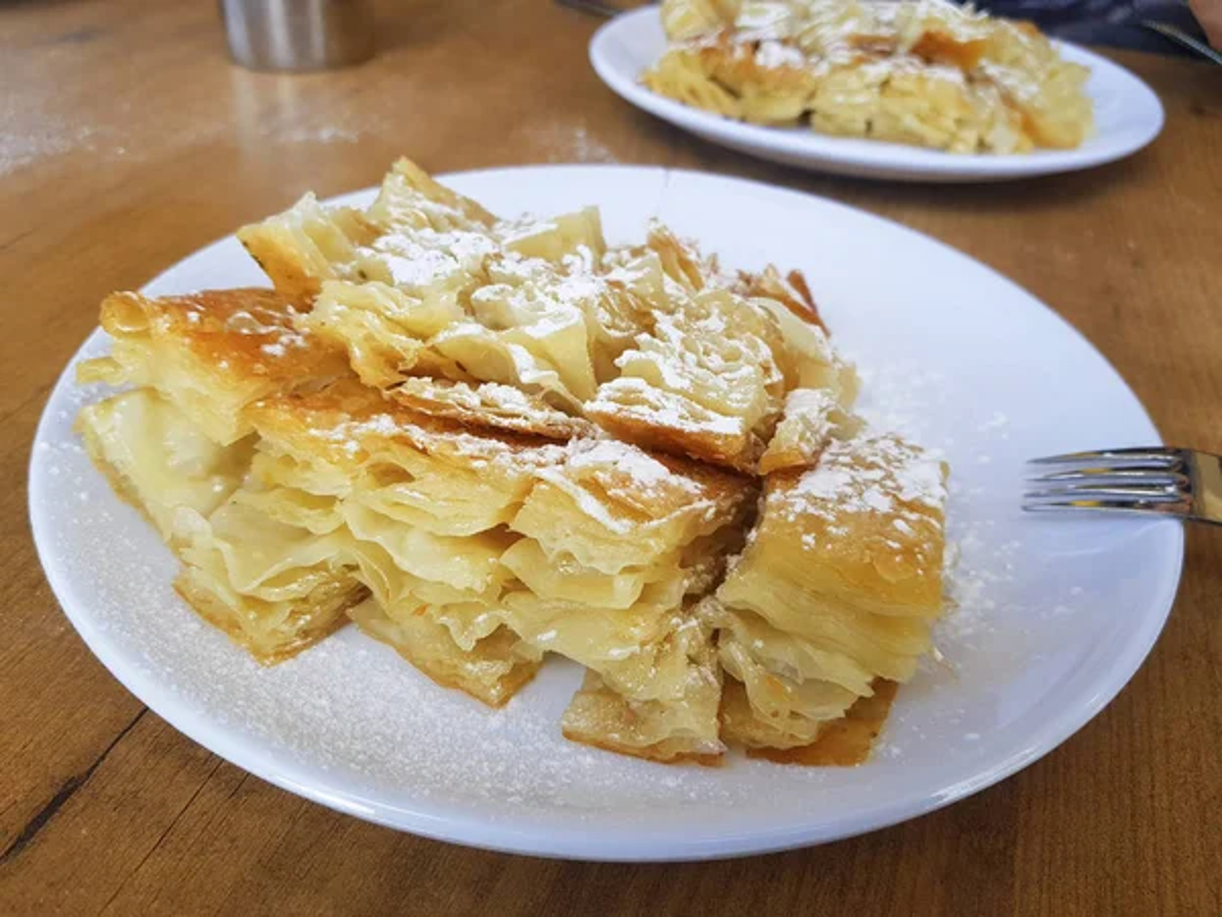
Operator: the camera and the pastry slice located at (829, 587) more than 700 millimetres apart? Return a boolean.
Robot: false
Operator: How far away from the viewer does the layered puff pastry located at (532, 473) sit?
Robot: about 343 millimetres
Operator: Give me the direct distance from the pastry slice located at (829, 587) to the layered puff pastry located at (532, 473).
Robot: about 68 millimetres
Operator: Tell me how far into the scene the spot at pixel (347, 316) sits, measured from the camera.
Robot: about 367 millimetres
Operator: Guess how far the spot at pixel (872, 498) is from the lens.
Robot: about 349 millimetres
Operator: Where along the depth axis is the spot at pixel (563, 335), counting from the camera?
Robot: about 371 millimetres
